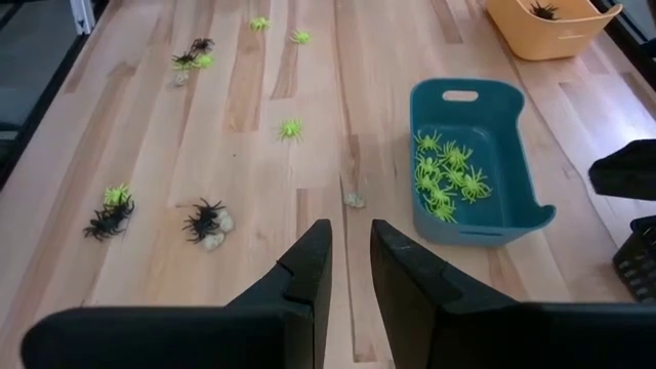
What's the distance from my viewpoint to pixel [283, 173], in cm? 34.2
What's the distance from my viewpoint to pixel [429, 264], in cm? 7.4
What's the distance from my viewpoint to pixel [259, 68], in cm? 43.3
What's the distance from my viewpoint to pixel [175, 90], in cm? 42.0
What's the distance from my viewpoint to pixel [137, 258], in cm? 30.2
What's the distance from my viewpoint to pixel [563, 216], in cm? 29.7
